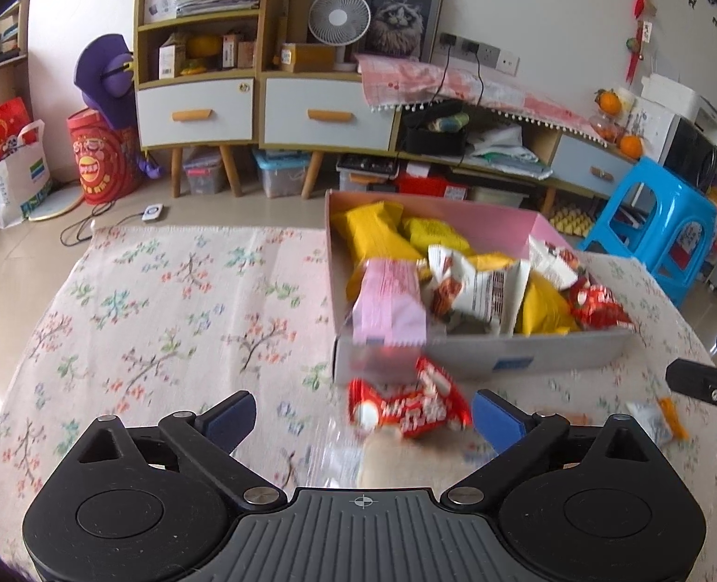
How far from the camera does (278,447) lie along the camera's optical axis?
0.608ft

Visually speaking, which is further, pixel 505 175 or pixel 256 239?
pixel 505 175

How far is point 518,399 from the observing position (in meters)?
0.223

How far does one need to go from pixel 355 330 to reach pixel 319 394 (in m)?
0.058

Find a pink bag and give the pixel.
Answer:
(388, 305)

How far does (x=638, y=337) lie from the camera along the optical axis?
295mm

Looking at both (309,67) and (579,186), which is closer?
(309,67)

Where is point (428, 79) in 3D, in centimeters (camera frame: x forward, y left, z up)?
(83.7, -19.3, 59.8)

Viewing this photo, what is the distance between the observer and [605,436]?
69 mm

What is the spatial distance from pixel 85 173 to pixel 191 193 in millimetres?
442

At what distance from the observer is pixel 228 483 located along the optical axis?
0.061 metres

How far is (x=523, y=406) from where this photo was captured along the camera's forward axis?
0.715 ft

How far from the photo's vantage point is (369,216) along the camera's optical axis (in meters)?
0.298

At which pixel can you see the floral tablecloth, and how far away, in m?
(178, 315), 0.251 m

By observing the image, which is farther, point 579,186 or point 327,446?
point 579,186

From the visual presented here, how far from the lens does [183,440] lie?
0.248 feet

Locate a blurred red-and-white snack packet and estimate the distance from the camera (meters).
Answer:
(409,403), 0.185 meters

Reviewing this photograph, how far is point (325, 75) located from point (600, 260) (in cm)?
78.8

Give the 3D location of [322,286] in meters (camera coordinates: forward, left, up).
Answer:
(0.295, 0.030, 0.004)

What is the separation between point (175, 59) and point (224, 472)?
109.4cm
